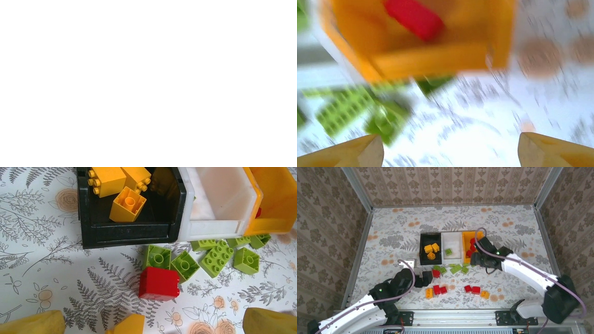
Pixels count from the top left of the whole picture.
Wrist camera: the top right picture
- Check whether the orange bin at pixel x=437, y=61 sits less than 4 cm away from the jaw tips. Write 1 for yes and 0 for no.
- 0
